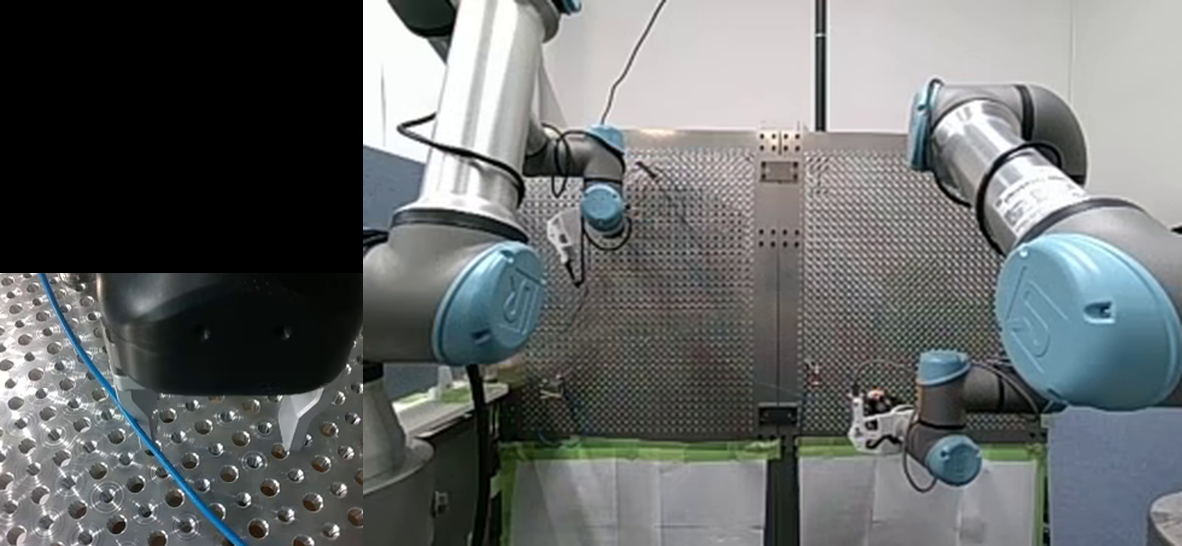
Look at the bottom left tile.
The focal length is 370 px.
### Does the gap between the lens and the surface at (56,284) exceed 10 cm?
Yes

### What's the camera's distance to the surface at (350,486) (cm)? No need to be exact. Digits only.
17

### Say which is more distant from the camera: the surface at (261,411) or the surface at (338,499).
surface at (261,411)

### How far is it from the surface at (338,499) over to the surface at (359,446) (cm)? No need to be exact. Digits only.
3

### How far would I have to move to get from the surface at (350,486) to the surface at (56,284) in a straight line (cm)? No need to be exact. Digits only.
22

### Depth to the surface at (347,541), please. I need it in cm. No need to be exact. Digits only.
16

